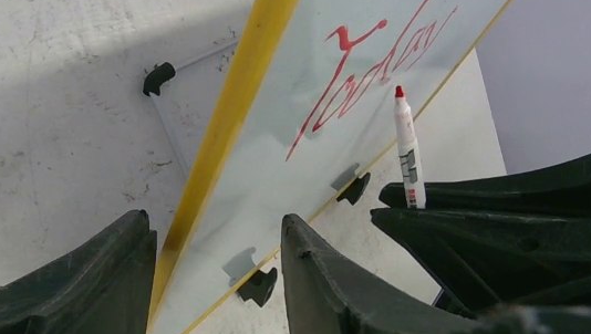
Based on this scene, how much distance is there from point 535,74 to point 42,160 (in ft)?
2.56

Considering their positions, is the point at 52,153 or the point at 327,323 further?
the point at 52,153

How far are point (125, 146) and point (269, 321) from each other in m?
0.17

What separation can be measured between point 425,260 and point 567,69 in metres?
0.63

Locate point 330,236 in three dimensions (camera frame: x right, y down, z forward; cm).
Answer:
(2.9, 6.1, 43.4)

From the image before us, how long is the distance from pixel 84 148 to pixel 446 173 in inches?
19.34

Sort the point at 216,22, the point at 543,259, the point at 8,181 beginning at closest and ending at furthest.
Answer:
the point at 8,181
the point at 543,259
the point at 216,22

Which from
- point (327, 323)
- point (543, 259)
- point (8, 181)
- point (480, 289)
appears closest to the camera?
point (327, 323)

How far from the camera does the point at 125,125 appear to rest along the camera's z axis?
27.9 cm

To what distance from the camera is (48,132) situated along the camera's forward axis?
24.1 cm

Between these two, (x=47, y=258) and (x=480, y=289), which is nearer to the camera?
(x=47, y=258)

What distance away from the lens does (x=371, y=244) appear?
0.48 meters

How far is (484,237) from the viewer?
26.0cm

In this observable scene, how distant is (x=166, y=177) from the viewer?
0.985ft

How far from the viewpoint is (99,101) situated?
0.874 ft

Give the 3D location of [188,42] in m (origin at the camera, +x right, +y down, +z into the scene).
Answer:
(-0.074, -0.086, 0.323)

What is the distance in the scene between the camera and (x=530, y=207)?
27.1cm

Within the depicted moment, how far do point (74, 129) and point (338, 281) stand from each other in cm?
21.3

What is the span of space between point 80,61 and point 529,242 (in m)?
0.26

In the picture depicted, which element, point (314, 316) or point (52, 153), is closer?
point (314, 316)

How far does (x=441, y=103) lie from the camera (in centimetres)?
64.3

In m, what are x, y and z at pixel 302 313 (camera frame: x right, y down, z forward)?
(0.001, 0.030, 0.100)

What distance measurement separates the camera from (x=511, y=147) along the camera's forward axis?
0.88 meters
